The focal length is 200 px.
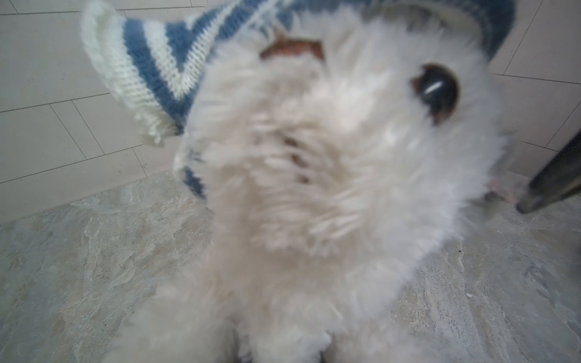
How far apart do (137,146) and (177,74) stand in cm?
57.7

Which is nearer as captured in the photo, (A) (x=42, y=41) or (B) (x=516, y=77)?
(A) (x=42, y=41)

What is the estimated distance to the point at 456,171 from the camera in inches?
2.42

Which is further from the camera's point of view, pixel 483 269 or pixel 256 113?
pixel 483 269

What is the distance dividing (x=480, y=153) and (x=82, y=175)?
0.710 m

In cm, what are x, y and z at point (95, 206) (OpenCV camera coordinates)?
(-43.1, 2.8, 47.3)

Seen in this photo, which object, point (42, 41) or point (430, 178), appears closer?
point (430, 178)

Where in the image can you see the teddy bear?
(314,188)

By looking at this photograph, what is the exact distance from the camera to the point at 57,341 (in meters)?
0.266

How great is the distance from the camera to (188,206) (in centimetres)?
45.2

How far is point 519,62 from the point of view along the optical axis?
0.463m

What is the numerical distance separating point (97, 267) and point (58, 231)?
0.168 metres

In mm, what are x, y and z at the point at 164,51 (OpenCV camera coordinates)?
(-44, -50, 77)

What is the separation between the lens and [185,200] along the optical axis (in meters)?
0.469

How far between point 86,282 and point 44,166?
32.0 centimetres

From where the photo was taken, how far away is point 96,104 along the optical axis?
458 millimetres

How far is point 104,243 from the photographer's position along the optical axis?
1.272ft

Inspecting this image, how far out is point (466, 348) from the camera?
23.8 centimetres
